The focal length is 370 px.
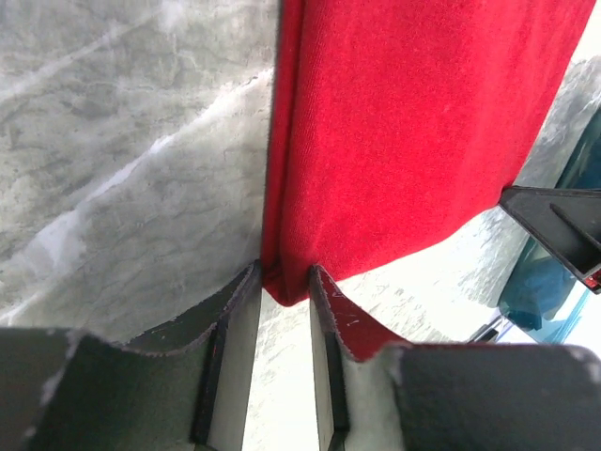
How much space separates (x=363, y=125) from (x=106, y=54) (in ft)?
0.307

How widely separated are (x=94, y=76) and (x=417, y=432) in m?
0.097

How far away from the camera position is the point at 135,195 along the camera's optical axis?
0.105 meters

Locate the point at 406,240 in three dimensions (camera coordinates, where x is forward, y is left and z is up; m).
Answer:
(0.208, -0.060, -0.007)

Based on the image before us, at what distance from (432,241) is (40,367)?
0.224m

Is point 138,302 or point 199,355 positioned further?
point 138,302

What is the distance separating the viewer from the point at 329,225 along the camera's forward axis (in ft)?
0.520

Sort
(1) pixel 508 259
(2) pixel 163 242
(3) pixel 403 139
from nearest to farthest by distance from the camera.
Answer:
(2) pixel 163 242 < (3) pixel 403 139 < (1) pixel 508 259

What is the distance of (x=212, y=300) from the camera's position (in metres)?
0.101

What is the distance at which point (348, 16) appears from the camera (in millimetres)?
117

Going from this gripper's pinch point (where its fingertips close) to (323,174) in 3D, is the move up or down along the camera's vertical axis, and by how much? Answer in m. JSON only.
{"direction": "up", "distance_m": 0.038}

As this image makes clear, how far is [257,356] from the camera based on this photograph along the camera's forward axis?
18.1 centimetres

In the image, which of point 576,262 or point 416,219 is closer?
point 416,219

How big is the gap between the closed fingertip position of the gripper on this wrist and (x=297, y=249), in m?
0.010

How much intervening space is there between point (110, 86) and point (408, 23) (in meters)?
0.107

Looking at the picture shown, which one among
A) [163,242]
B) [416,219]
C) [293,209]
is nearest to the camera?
[163,242]

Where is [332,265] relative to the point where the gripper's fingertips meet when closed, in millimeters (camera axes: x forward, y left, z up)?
(23, -22, 0)

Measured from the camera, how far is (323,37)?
11.5 centimetres

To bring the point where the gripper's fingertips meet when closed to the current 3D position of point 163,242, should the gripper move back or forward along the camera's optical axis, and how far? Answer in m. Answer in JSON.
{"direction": "back", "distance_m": 0.031}

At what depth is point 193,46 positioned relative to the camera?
98mm

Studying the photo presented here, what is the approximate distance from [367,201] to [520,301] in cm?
42.8

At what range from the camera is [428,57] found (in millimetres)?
152

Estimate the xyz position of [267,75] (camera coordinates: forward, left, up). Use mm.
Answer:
(117, 10, 48)

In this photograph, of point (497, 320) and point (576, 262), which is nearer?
point (576, 262)

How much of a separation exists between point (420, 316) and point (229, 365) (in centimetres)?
26.4

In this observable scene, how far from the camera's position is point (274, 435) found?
0.758 ft

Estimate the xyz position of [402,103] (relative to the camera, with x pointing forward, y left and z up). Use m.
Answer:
(0.156, -0.044, 0.053)
